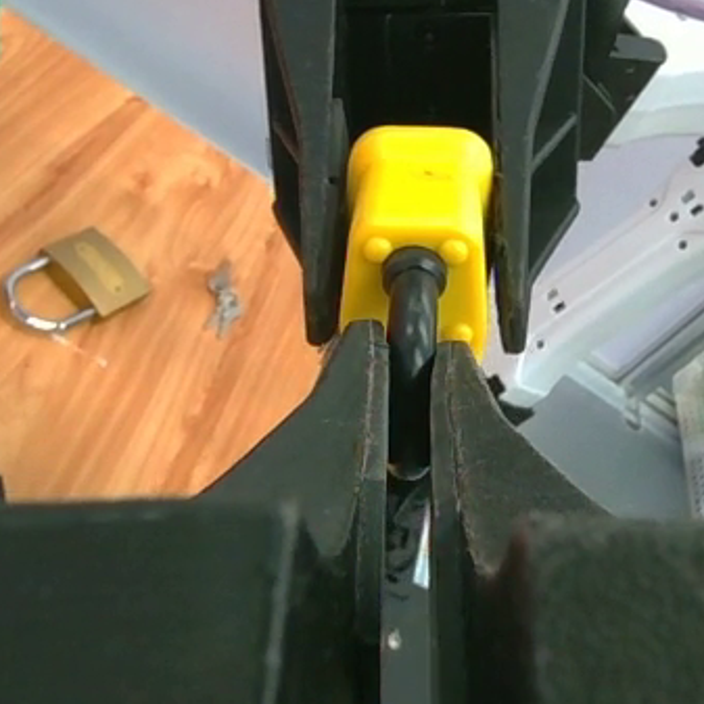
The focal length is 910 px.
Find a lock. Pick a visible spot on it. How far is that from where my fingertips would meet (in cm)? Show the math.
Where the fingertips would meet: at (410, 348), depth ≈ 14.9 cm
Lock: at (95, 272), depth ≈ 63.8 cm
Ahead = object depth - fingertip depth = 63.8 - 14.9 = 48.9 cm
Right of the fingertips ≈ -22.6 cm
Down from the fingertips ≈ 0.8 cm
Total distance = √(ahead² + right² + down²) = √(48.9² + (-22.6)² + 0.8²) = 53.9 cm
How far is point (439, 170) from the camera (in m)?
0.161
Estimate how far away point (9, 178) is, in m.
0.671
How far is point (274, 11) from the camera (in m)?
0.192
